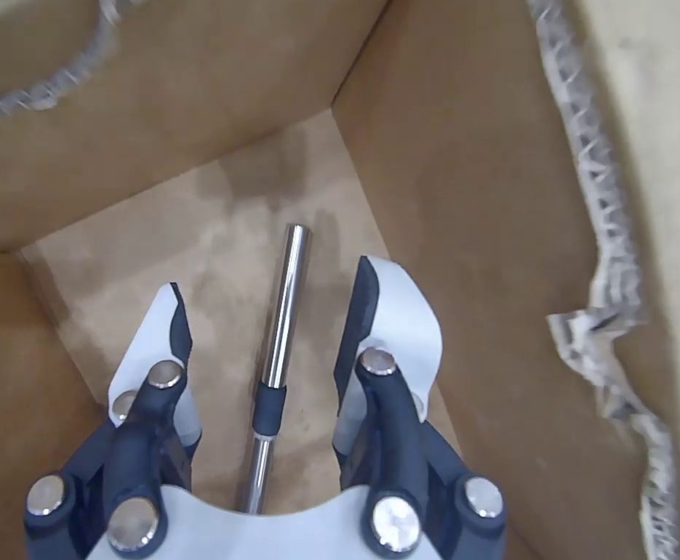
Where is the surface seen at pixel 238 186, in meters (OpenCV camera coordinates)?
(-0.066, -0.057, 0.216)

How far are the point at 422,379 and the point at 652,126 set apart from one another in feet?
0.269

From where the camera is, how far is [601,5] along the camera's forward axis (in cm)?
8.0

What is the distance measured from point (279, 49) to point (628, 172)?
0.110 meters

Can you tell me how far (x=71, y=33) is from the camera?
68 mm

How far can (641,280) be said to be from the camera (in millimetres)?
98

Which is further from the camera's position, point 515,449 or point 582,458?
point 515,449

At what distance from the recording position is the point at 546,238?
0.367ft

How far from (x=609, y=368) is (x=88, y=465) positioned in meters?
0.139

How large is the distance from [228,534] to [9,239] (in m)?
0.203

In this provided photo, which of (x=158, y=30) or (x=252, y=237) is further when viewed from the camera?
(x=252, y=237)

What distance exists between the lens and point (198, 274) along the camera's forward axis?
0.712ft

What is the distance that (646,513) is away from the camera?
0.391 feet

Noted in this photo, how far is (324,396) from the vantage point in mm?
247

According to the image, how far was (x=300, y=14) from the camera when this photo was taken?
10.5 cm

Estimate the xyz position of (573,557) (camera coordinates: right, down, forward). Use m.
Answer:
(0.110, 0.132, 0.179)

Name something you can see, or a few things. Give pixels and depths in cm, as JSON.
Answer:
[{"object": "shiny metal rod", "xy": [285, 300], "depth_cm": 21.5}, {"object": "box floor", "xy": [131, 249], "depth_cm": 20.5}]

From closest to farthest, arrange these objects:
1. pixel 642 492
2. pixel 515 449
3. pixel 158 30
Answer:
1. pixel 158 30
2. pixel 642 492
3. pixel 515 449
